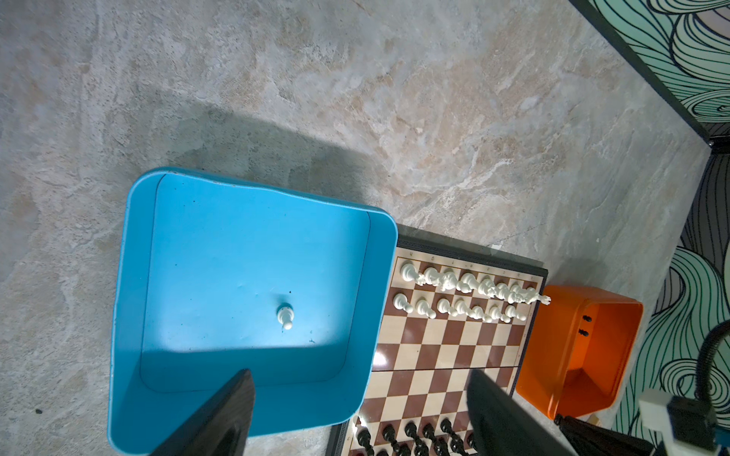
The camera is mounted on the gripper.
Q1. On the screen, which way vertically is the blue tray at pixel (x=232, y=249) from the board at pixel (x=429, y=352)? Up or down?
A1. up

Q2. If only the gripper can move, must it move right to line up with the board at pixel (x=429, y=352)?
A2. yes

Q3. Which side of the image would the white pawn at pixel (x=401, y=304) move toward on its way to the blue tray at pixel (x=232, y=249), the left or the right?
A3. left

